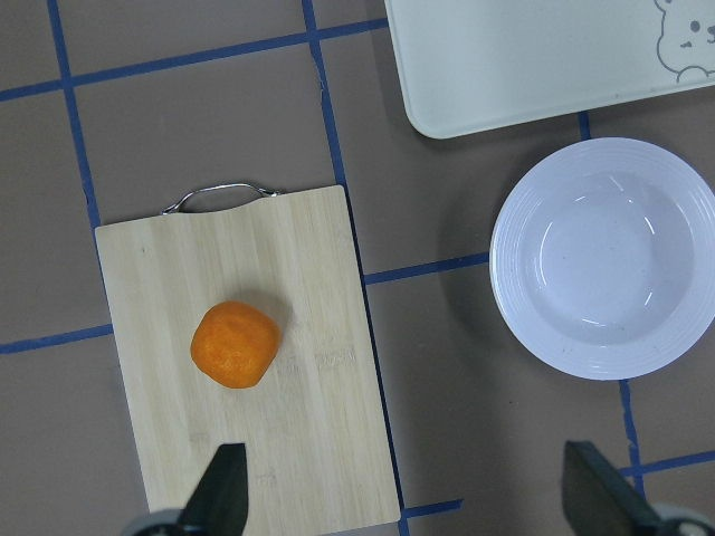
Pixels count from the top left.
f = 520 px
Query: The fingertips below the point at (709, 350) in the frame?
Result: Yes.
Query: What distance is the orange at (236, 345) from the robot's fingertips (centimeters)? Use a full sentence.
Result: The Euclidean distance from the gripper fingertips to the orange at (236, 345) is 29.7 cm.
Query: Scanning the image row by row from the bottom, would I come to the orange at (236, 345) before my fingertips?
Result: No.
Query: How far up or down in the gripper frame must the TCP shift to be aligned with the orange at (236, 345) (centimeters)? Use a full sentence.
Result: The gripper's vertical error to the orange at (236, 345), expressed in its own frame, is 3.7 cm down.
